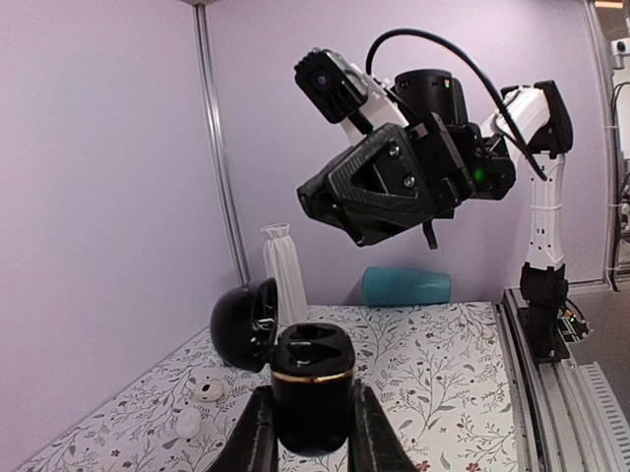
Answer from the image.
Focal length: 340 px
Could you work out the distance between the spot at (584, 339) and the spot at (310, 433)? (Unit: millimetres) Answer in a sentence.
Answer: The direct distance between the spot at (584, 339) and the spot at (310, 433) works out to 648 mm.
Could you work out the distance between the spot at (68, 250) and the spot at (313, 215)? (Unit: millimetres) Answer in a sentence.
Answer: The direct distance between the spot at (68, 250) and the spot at (313, 215) works out to 569 mm.
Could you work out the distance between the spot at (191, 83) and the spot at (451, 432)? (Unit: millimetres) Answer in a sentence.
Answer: The direct distance between the spot at (191, 83) and the spot at (451, 432) works out to 993 mm.
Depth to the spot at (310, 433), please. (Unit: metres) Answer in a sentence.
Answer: The spot at (310, 433) appears at a camera distance of 0.071 m.
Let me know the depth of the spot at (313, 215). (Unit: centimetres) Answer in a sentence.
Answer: The z-distance from the camera to the spot at (313, 215) is 17.1 cm.
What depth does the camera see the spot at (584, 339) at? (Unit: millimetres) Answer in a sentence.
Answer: Along the camera's viewing axis, the spot at (584, 339) is 454 mm out.
